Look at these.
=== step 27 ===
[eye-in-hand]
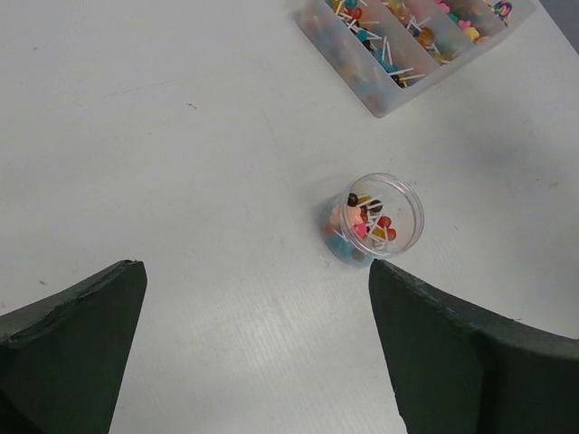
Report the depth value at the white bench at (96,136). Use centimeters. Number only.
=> 39.3
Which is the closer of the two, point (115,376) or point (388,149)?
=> point (115,376)
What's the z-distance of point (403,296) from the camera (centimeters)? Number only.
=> 11.7
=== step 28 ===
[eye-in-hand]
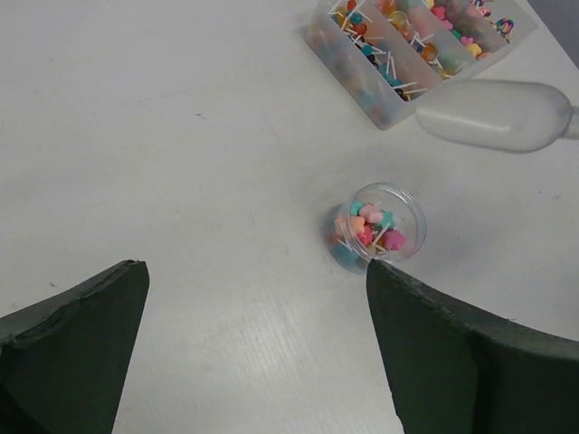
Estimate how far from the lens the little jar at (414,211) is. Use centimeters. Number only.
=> 42.1
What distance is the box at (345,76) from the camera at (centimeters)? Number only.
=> 50.8
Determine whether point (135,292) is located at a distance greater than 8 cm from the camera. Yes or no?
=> Yes.
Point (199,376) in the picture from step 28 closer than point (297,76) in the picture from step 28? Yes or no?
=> Yes.
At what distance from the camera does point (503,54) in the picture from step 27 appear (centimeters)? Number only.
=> 60.2
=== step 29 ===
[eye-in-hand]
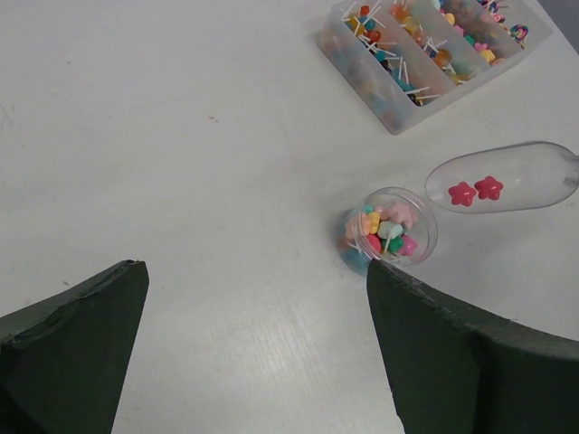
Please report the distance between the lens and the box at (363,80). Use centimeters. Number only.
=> 50.3
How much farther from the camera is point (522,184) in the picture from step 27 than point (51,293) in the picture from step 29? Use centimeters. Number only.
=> 17.9
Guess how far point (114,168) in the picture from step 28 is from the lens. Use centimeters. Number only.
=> 39.9
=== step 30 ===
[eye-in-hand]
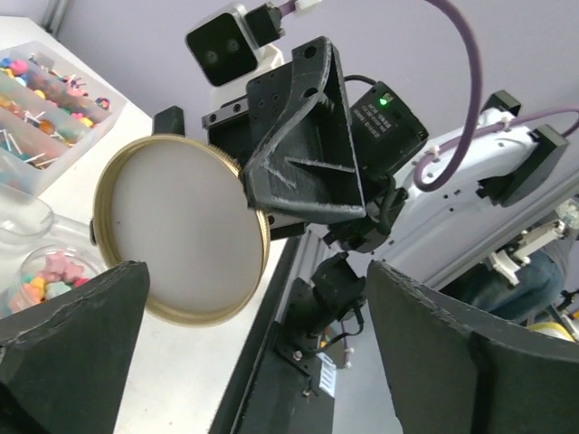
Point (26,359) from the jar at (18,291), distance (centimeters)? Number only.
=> 33.4
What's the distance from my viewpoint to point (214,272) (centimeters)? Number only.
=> 18.1
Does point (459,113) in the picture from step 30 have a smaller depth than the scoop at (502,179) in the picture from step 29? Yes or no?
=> No.
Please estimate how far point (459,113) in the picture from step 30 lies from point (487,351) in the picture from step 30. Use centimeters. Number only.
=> 77.4
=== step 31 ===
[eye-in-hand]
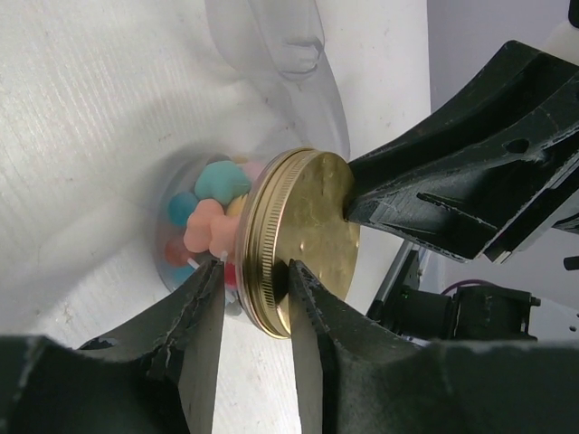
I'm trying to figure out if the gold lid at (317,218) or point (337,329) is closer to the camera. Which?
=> point (337,329)
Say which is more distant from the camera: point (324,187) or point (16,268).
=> point (324,187)
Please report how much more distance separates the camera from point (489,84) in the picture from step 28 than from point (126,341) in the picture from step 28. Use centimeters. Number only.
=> 22.6
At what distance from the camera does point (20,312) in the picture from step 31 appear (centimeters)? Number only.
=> 12.1
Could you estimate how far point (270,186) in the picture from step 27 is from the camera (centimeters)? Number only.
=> 42.7
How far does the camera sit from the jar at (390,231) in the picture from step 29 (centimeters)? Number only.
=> 40.4
